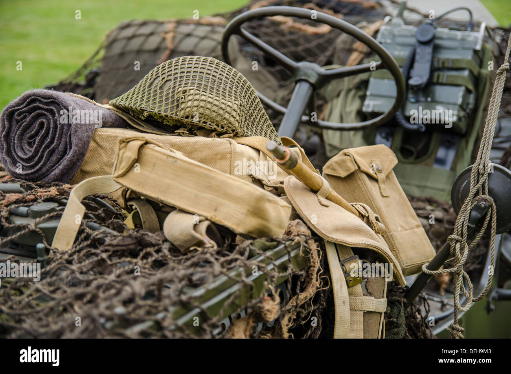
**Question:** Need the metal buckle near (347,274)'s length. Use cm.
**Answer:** ~4.6 cm

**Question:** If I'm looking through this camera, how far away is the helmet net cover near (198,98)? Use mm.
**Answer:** ~1250 mm

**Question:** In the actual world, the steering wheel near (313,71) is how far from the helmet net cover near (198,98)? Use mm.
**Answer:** ~542 mm

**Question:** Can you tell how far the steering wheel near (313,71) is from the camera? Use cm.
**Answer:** ~172.4 cm

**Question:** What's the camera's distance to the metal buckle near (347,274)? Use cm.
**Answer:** ~118.2 cm

